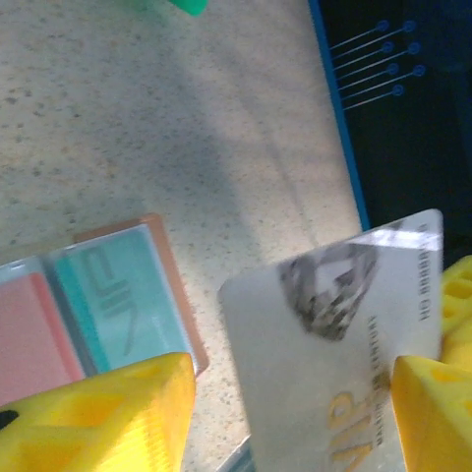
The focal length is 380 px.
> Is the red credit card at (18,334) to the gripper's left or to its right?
Left
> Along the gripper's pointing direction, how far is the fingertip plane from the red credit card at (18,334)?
0.047 m
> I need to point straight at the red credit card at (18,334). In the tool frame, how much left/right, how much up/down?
Left: 0.109 m / down: 0.031 m
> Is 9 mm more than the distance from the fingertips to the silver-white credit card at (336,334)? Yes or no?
No
